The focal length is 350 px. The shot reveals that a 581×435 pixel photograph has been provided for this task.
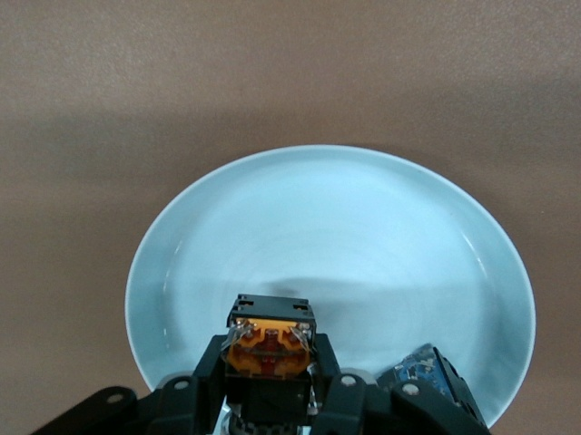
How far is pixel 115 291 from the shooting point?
18.5 cm

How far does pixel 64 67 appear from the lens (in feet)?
0.485

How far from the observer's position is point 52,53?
0.146 metres

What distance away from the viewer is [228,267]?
171mm

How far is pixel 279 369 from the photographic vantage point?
0.138 metres

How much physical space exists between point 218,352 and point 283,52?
123 millimetres

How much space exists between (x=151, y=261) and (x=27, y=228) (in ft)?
0.240

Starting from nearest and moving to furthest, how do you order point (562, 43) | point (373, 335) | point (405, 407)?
1. point (405, 407)
2. point (562, 43)
3. point (373, 335)

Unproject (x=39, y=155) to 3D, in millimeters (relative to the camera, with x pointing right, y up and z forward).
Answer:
(-119, 31, 163)

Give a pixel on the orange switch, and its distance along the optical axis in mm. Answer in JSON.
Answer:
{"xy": [270, 338], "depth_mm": 140}

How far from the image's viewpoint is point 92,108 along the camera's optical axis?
15.3cm

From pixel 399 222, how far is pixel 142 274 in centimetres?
11.9

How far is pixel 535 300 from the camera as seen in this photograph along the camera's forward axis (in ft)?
0.534

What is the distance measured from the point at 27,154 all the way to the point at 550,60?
8.81 inches

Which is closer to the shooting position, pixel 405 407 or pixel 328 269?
pixel 405 407

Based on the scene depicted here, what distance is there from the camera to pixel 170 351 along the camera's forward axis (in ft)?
0.609

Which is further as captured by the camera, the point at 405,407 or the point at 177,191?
the point at 177,191

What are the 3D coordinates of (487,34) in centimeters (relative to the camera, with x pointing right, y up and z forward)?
(7.1, 6.9, 12.8)
